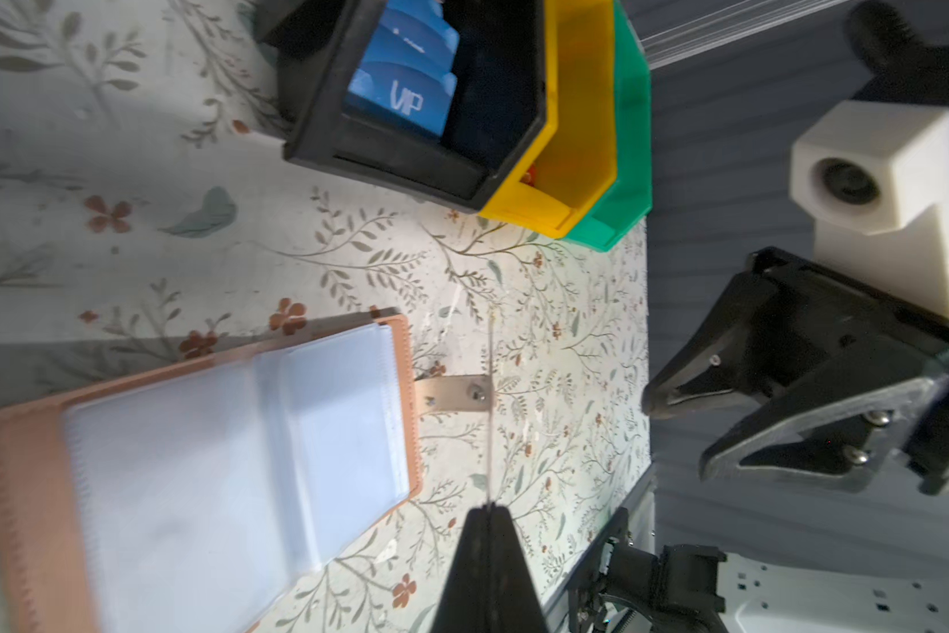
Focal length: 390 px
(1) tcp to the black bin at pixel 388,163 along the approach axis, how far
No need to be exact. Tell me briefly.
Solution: 12 centimeters or so.
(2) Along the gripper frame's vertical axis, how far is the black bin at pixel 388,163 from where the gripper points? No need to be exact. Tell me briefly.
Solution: Go 6 centimeters up.
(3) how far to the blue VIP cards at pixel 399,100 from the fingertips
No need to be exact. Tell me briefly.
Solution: About 19 centimeters straight-line.
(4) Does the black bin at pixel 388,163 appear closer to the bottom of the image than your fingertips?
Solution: No.
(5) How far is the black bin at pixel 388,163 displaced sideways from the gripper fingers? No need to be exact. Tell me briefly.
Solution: It comes to 4 centimeters left.
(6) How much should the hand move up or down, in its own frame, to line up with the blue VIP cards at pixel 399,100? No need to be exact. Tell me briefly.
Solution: It's 9 centimeters up in the gripper's frame.
